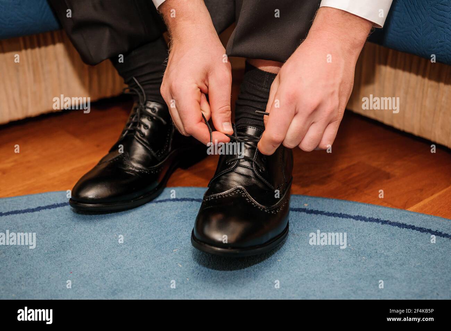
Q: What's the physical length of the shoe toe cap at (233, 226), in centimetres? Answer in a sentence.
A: Tip to tip, the shoe toe cap at (233, 226) measures about 10 centimetres.
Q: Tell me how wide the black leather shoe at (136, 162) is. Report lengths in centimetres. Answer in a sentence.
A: A gripper closing on the black leather shoe at (136, 162) needs an opening of about 9 centimetres.
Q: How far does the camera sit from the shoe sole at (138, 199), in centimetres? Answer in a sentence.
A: The camera sees the shoe sole at (138, 199) at a depth of 80 centimetres.
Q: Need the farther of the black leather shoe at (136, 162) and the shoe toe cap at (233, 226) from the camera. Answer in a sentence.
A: In this photo, of the black leather shoe at (136, 162) and the shoe toe cap at (233, 226), the more distant one is the black leather shoe.
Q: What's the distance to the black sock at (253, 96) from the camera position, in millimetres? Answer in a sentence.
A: The camera is separated from the black sock at (253, 96) by 762 millimetres.
